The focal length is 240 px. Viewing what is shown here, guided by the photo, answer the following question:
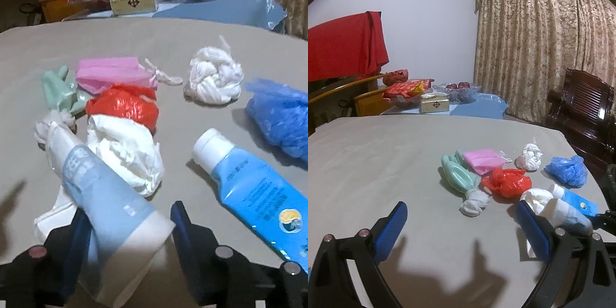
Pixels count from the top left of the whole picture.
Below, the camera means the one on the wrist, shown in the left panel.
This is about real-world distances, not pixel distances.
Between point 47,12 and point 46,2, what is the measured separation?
63 millimetres

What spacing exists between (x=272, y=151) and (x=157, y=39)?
0.970ft

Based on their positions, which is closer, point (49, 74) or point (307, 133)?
point (307, 133)

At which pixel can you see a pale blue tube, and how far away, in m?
(107,195), 0.099 m

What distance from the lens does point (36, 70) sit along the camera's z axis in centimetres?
36.6

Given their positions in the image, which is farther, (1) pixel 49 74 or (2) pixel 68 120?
(1) pixel 49 74

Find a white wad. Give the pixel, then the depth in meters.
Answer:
(126, 148), 0.148 meters

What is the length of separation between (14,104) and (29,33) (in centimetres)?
49.9

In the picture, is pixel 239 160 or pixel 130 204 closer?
pixel 130 204

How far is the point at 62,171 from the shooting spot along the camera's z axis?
10.6 centimetres

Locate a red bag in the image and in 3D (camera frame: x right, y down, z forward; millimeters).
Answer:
(126, 106), at (-21, -37, 185)

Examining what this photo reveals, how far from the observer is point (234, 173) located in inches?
6.18

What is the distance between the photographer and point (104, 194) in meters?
0.10

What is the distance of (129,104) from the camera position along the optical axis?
18.5cm

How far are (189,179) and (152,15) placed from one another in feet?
1.64

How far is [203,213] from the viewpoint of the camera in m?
0.16

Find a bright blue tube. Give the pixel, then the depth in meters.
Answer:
(265, 195), 0.149 meters

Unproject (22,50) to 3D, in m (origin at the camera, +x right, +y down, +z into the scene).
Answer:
(-0.325, -0.263, 0.485)

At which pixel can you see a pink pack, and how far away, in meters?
(115,76), 0.237 meters

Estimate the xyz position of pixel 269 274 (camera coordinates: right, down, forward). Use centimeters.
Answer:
(4.3, 4.4, 7.1)

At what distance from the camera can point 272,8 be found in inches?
27.83

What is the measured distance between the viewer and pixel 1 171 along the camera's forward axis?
202mm

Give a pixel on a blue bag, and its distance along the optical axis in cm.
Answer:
[307, 122], 15.4 cm
